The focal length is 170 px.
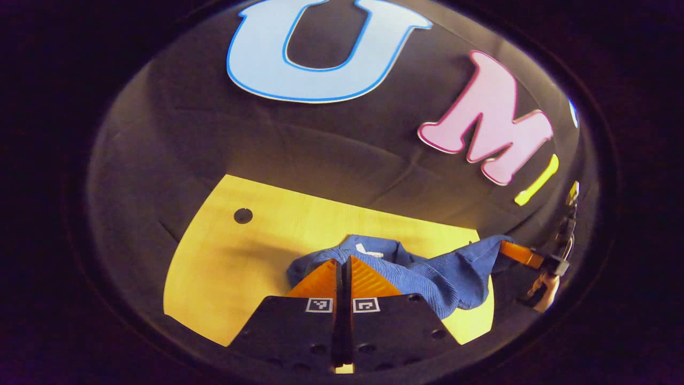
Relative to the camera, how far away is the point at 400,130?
296 millimetres

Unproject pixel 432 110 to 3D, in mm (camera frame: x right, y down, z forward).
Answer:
(166, -180, 242)

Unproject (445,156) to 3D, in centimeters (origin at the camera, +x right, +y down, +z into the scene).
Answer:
(24.2, -10.7, 33.3)

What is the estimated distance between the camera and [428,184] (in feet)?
1.415

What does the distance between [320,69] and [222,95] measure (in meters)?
0.187

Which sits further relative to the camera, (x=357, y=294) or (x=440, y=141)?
(x=440, y=141)

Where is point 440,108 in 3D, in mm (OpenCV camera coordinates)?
(180, -183, 232)

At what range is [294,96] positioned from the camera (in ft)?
0.753

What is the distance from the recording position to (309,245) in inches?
18.12

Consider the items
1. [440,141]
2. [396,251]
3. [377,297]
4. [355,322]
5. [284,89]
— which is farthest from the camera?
[396,251]

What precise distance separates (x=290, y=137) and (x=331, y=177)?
16.2 cm

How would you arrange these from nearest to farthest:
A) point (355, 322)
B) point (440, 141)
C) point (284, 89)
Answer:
1. point (355, 322)
2. point (284, 89)
3. point (440, 141)

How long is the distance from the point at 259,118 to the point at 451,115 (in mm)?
364

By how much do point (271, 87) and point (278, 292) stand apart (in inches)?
19.36

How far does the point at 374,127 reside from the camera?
29.6cm

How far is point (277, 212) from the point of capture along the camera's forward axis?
48.6 cm

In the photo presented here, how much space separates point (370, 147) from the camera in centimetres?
34.0

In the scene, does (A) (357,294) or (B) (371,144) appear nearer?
(A) (357,294)

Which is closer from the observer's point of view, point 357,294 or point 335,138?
point 357,294

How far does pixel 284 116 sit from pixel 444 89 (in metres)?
0.295

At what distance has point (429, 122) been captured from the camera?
0.266m

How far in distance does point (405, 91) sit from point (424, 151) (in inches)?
6.16

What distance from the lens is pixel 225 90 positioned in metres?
0.192
